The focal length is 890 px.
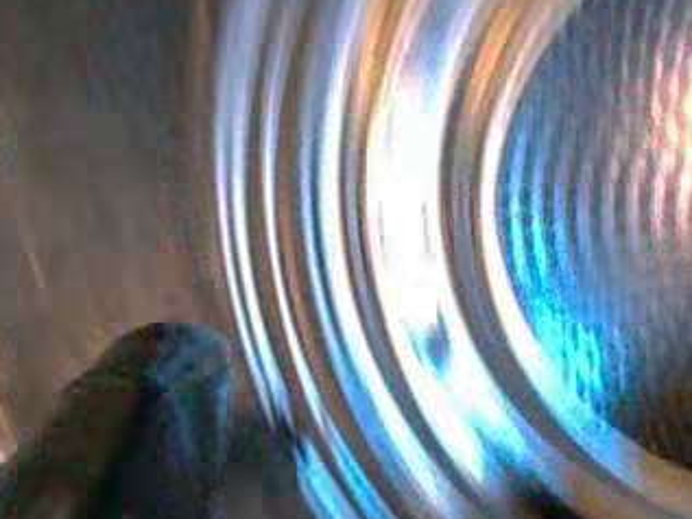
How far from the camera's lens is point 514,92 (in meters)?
0.463

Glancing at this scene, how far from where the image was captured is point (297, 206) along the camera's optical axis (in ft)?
1.587

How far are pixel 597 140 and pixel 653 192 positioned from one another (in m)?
0.038

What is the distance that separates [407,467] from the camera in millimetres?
482

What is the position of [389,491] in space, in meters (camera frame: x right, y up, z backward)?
(0.024, -0.128, -0.478)

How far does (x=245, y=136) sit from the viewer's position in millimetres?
478

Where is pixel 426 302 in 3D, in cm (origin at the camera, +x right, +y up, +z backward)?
(4.5, -2.4, -48.7)

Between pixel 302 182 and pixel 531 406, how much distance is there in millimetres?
174

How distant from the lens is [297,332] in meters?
0.487

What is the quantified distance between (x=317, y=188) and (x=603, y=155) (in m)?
0.149

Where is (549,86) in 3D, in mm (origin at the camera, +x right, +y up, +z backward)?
(103, 87, -455)

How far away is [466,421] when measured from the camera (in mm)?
484

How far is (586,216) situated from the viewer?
45.5 cm

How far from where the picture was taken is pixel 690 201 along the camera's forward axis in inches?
16.95

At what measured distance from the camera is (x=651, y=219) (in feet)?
1.447

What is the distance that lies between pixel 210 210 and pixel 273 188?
0.036 metres

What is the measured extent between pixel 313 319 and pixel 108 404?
41.4 centimetres

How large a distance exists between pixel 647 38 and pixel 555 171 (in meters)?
0.076
